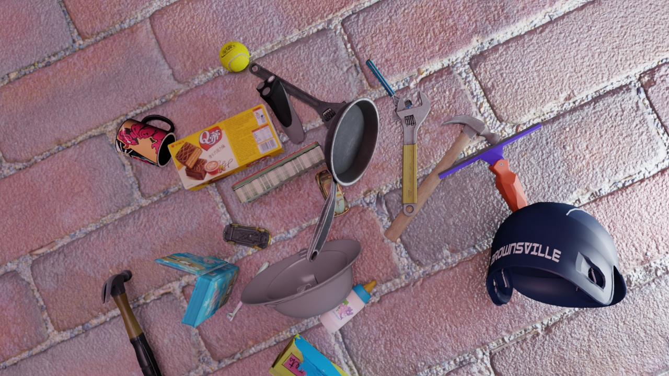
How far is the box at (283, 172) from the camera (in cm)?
102.6
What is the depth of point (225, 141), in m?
1.030
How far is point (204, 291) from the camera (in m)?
0.915
